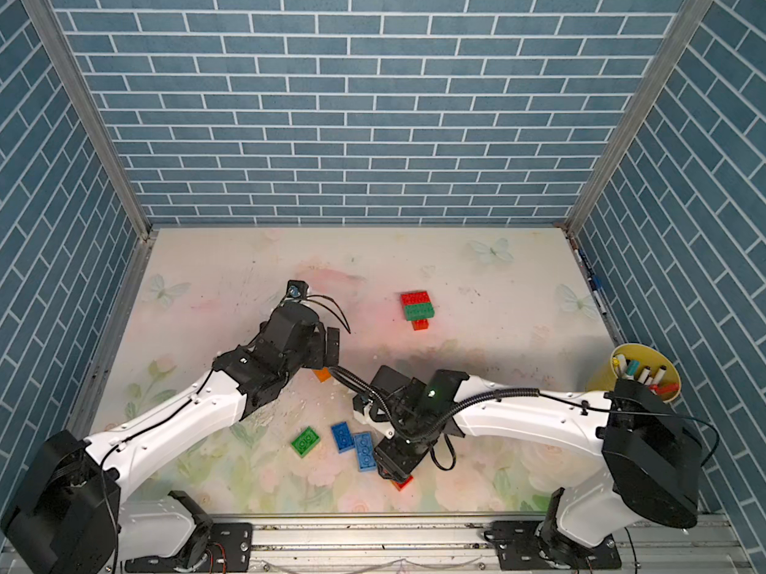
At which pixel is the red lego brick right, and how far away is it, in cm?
(417, 298), 103.9 cm
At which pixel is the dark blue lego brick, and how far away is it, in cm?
(344, 438), 85.6 cm
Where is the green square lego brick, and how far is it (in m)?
(304, 443), 0.852 m
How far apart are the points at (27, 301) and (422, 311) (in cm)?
77.9
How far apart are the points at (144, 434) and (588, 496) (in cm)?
54.2
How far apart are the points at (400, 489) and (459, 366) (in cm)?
29.0
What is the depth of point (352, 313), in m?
1.07
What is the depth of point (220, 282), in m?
1.11
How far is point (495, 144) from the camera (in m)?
1.07
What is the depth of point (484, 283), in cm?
113.5
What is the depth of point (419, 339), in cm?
101.6
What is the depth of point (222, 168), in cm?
112.5
